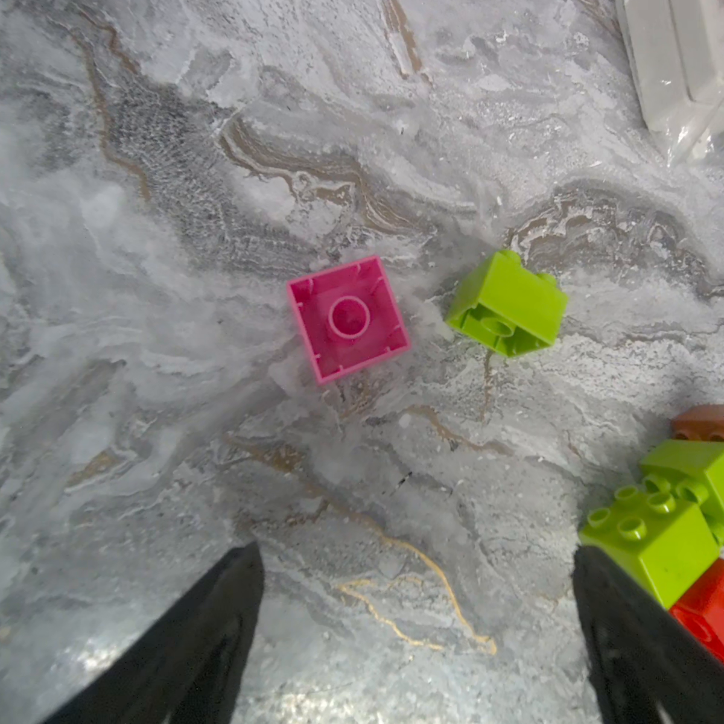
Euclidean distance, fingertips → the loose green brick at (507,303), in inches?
About 3.2 in straight-line.
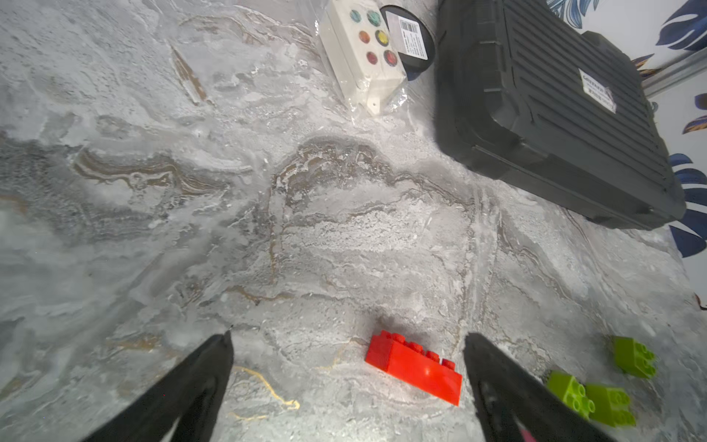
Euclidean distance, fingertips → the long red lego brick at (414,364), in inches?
About 4.0 in straight-line.
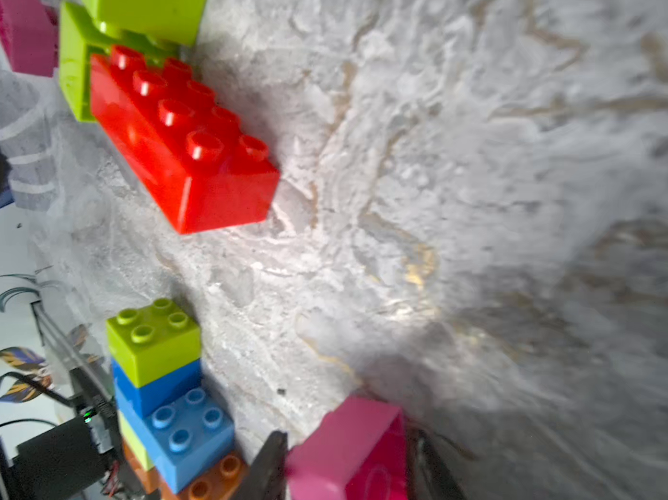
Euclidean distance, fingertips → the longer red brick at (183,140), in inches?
About 3.8 in straight-line.
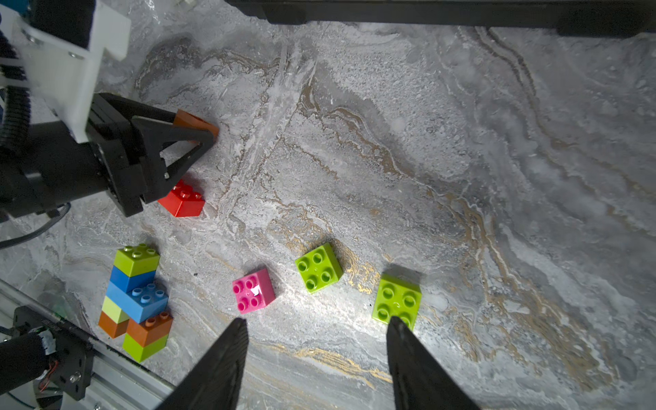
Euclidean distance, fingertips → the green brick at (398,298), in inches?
About 4.2 in straight-line.
